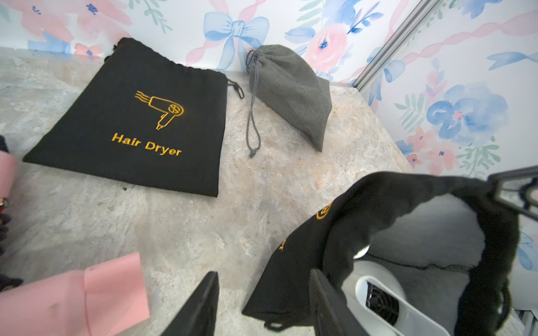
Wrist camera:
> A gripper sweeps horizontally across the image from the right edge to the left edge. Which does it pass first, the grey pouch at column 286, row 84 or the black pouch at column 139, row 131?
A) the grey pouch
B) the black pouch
A)
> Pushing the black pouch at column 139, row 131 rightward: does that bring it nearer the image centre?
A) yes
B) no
A)
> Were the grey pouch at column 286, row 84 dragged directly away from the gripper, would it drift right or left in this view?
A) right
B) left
A)
